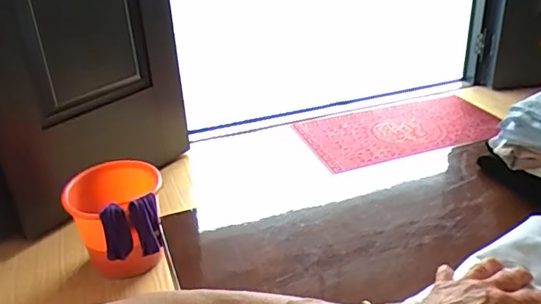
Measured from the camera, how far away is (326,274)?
22.10 inches

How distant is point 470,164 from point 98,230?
1148mm

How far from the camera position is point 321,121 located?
2474 millimetres

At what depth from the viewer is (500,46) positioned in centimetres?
266.8

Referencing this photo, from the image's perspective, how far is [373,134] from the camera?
2.407 meters

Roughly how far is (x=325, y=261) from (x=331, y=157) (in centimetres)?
181.0

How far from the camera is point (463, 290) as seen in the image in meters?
0.445

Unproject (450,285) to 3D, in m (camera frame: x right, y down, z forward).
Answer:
(0.164, 0.122, 0.457)

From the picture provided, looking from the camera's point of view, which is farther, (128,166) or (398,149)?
(398,149)

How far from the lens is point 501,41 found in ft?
8.682

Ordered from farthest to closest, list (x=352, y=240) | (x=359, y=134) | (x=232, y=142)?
(x=232, y=142) → (x=359, y=134) → (x=352, y=240)

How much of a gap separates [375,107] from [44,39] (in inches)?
66.61

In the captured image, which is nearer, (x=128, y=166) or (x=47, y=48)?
(x=128, y=166)

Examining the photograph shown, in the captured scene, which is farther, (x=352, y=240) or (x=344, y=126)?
(x=344, y=126)

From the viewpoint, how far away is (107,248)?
1.577 m

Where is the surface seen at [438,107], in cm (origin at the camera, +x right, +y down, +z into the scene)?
(86.5, -22.7, 257.7)

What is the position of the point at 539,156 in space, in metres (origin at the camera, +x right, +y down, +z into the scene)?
(0.345, 0.005, 0.644)

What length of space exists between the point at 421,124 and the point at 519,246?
1.963 meters

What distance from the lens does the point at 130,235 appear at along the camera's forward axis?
61.78 inches

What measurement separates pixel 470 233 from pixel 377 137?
181.8 cm

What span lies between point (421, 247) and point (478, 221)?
99 mm

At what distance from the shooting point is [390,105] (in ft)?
9.138

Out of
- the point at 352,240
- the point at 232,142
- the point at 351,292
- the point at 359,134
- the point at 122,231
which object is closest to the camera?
the point at 351,292
